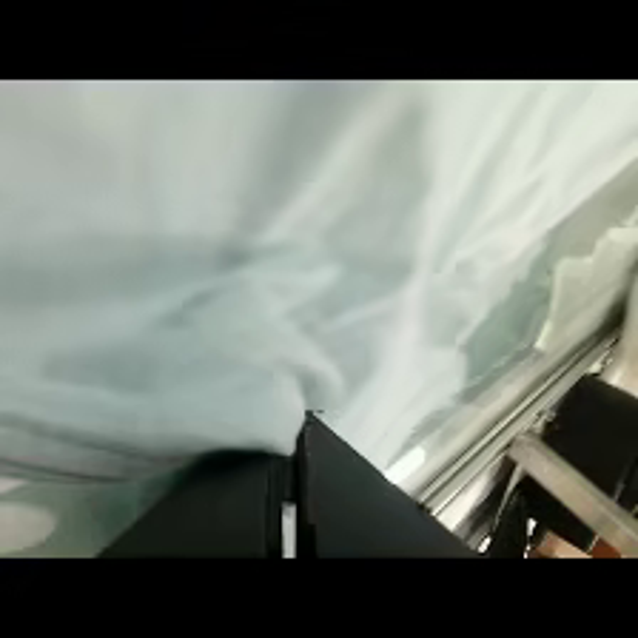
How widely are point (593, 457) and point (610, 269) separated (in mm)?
152

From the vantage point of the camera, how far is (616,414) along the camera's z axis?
22.18 inches

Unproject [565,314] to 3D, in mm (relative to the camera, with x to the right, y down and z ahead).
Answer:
(198, -11, 506)

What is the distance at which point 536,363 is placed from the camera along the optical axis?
0.507 metres

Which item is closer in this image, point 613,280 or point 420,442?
point 420,442

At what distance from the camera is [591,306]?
55.3 centimetres

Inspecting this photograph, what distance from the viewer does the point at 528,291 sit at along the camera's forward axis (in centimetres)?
41.1

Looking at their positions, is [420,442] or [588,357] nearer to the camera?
[420,442]

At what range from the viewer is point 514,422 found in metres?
0.524

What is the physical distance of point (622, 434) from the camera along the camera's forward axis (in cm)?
55.1

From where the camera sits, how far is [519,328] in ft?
1.427

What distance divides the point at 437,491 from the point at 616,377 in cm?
33.7

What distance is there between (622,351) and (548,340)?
21.9 centimetres

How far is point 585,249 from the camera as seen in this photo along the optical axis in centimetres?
45.9

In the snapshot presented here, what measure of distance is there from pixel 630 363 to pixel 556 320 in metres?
0.237

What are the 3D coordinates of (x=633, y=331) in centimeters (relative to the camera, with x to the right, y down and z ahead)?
(32.4, 0.2, 65.9)

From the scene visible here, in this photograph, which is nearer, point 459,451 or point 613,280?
point 459,451

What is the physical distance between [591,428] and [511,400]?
113mm

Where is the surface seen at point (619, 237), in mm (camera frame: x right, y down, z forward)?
(239, -69, 508)

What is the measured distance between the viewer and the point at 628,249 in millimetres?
552
